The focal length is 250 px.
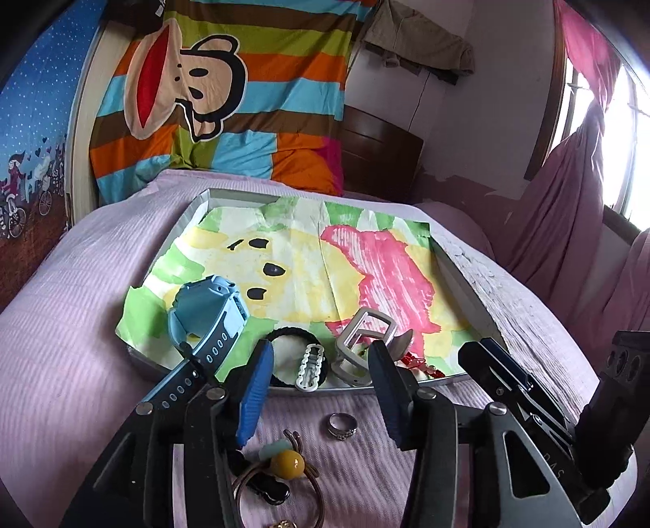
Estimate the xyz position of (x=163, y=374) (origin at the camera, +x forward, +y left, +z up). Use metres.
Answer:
(0.116, 0.090, -0.053)

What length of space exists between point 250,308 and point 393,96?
67.94 inches

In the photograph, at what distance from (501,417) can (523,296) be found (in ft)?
1.448

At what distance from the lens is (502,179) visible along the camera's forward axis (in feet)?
3.030

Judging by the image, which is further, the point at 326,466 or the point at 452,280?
the point at 452,280

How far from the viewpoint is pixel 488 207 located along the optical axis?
101.9cm

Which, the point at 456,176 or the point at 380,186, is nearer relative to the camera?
the point at 456,176

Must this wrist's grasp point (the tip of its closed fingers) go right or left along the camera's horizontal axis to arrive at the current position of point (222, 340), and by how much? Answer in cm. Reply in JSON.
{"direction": "left", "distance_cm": 5.5}

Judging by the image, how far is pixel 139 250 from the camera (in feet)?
0.604

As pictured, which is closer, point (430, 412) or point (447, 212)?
point (430, 412)

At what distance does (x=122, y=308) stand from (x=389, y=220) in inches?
13.77

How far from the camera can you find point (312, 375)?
0.146m

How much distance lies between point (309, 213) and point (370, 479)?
0.302m

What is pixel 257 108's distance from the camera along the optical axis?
101.0 cm

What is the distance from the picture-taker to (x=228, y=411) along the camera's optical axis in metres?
0.069

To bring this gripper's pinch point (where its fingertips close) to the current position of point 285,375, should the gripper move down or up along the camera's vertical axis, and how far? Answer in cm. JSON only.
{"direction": "down", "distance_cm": 3.1}

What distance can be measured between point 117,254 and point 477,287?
47.8cm

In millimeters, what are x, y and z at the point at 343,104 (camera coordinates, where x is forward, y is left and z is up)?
(1239, -139, 1090)

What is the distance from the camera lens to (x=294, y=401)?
0.153 meters

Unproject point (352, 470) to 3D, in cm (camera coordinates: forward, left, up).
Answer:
(12.0, -1.9, -11.5)

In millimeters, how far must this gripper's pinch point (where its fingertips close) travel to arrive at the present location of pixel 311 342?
66

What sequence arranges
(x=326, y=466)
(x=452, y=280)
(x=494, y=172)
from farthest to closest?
(x=494, y=172) > (x=452, y=280) > (x=326, y=466)

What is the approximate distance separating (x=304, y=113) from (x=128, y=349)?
134.9cm

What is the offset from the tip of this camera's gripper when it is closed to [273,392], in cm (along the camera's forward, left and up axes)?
(1.2, 2.9, -3.3)

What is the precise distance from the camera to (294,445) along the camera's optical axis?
120mm

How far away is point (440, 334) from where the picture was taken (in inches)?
9.92

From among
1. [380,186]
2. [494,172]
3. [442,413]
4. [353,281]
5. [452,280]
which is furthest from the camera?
[380,186]
